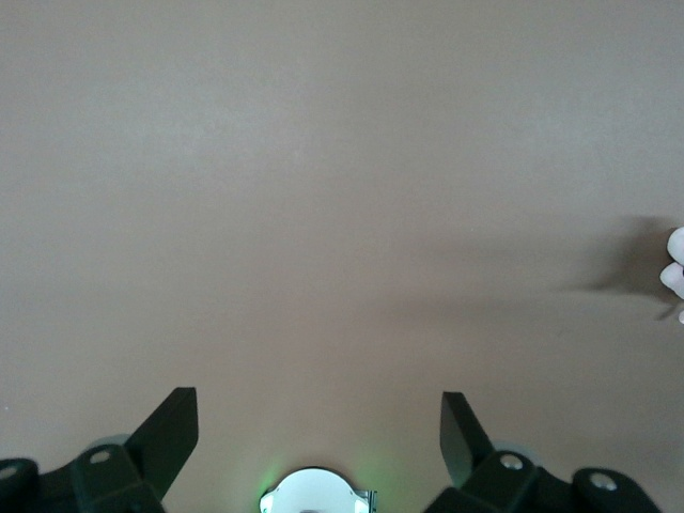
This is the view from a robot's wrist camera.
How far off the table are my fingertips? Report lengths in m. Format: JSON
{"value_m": 0.457}
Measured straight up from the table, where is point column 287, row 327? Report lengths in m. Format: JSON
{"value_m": 0.000}
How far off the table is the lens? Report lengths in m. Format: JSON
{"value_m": 0.605}
